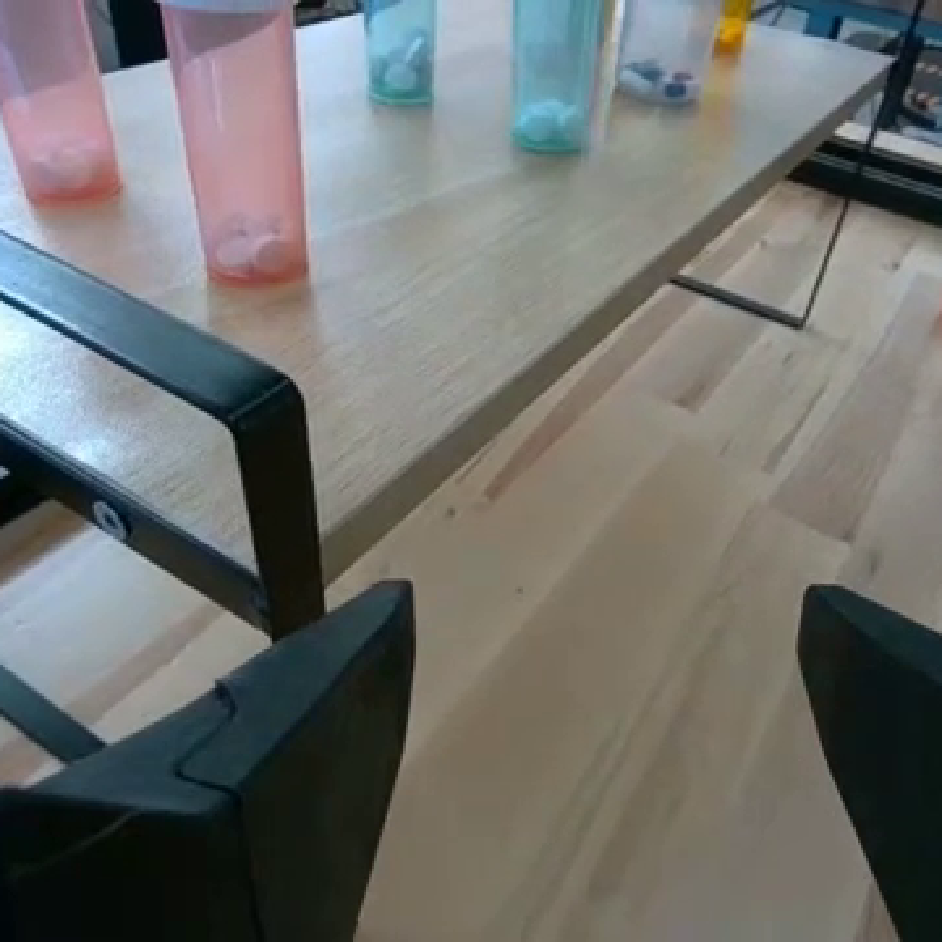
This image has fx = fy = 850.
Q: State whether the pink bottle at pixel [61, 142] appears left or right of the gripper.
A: Left.
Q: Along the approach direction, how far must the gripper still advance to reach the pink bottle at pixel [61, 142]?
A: 11.8 cm.
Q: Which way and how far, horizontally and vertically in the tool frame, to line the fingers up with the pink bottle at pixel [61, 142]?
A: Left by 12.6 cm; up by 6.2 cm.
